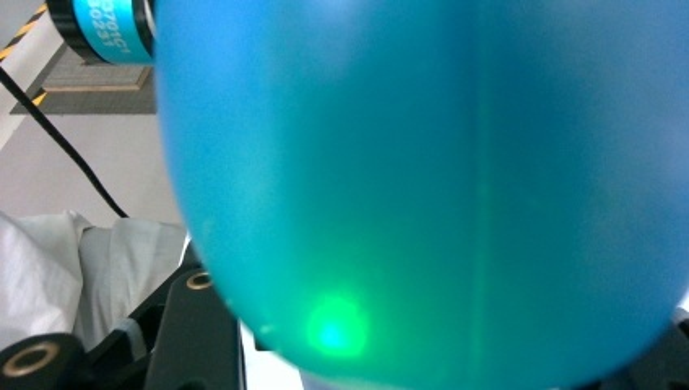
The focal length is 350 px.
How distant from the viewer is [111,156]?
1207 mm

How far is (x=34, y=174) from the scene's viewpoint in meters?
1.19

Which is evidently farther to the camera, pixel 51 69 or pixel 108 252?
pixel 51 69

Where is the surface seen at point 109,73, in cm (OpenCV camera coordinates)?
(-93.7, -48.2, 140.3)

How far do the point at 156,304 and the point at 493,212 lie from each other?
0.242 feet

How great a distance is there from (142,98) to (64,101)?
0.33 metres

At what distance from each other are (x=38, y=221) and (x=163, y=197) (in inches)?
29.42

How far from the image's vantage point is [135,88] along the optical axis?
137.3cm

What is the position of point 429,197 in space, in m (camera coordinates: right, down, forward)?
(0.013, 0.000, 0.052)

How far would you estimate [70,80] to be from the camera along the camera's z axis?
140.5cm

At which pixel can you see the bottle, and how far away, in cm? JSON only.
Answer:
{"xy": [423, 187], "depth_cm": 5.1}

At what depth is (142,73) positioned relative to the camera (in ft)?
4.56

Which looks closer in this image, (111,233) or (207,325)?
(207,325)

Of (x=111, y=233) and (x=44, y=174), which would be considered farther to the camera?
(x=44, y=174)

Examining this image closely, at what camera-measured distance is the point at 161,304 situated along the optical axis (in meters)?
0.08

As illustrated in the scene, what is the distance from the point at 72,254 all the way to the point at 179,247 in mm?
102

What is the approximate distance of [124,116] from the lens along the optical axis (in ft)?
4.28

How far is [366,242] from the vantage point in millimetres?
55
